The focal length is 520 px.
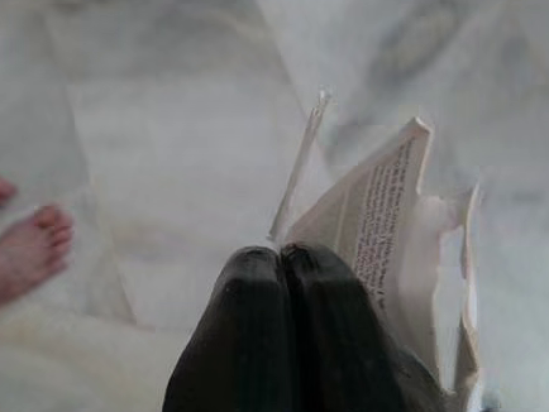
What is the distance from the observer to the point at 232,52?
78.9cm

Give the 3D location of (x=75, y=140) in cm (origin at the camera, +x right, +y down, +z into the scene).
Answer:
(-30.4, -10.0, 76.7)

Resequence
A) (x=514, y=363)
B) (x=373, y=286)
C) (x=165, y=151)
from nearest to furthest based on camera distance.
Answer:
(x=373, y=286)
(x=514, y=363)
(x=165, y=151)

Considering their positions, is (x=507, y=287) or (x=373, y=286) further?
(x=507, y=287)

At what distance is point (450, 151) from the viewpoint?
709 mm

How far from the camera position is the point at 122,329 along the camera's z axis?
2.223 ft

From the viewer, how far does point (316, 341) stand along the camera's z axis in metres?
0.065

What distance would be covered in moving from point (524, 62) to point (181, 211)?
530 millimetres

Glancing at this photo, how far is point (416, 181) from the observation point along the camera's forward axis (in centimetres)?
12.0

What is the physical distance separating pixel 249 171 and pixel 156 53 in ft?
0.844

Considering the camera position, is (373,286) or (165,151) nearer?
(373,286)

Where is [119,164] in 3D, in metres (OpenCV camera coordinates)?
(-0.229, -0.061, 0.745)

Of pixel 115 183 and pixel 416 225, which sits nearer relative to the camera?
pixel 416 225

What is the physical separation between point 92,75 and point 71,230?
257 millimetres

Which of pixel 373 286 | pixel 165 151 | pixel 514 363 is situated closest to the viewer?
pixel 373 286

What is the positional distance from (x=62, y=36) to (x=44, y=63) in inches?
2.15

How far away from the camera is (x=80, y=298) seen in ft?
2.267

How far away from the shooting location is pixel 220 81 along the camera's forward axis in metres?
0.775

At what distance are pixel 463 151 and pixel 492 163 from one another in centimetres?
4.1

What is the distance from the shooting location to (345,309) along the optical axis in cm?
6.9

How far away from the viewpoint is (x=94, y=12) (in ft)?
2.719

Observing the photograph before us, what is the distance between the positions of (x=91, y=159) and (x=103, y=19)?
0.805 feet

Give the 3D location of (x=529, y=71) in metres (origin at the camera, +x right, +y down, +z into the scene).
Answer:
(0.358, -0.189, 0.750)
